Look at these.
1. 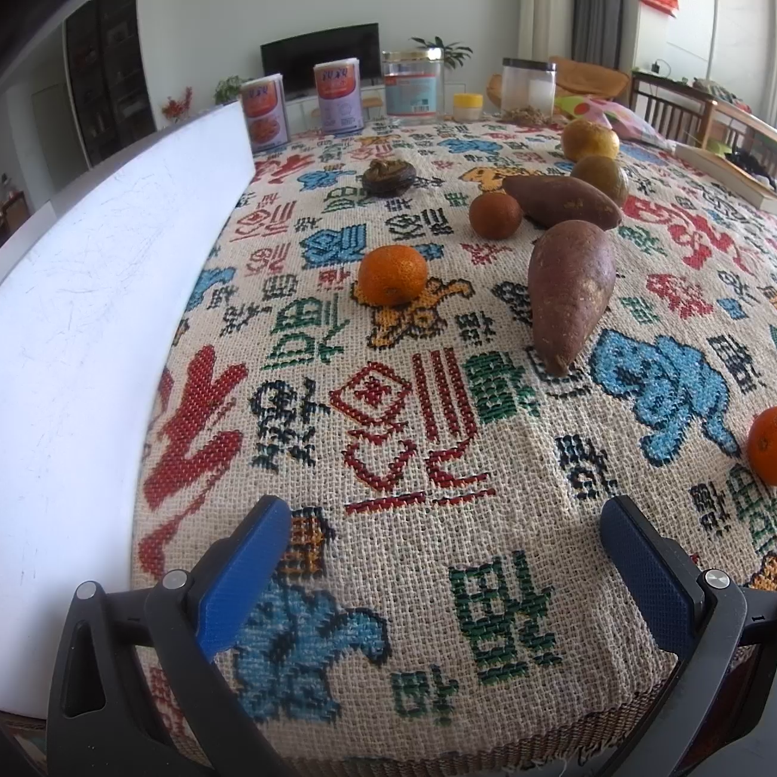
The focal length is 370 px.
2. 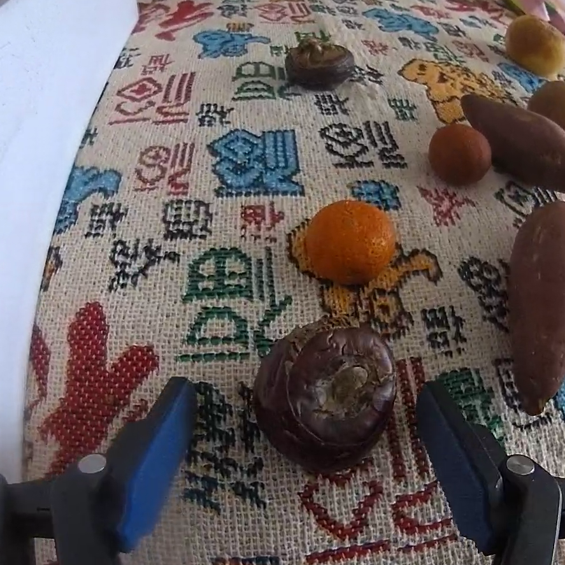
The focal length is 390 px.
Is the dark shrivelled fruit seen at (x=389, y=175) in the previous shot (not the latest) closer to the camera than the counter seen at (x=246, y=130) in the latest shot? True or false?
False.
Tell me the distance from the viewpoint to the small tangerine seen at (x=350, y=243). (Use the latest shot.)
5.3 in.
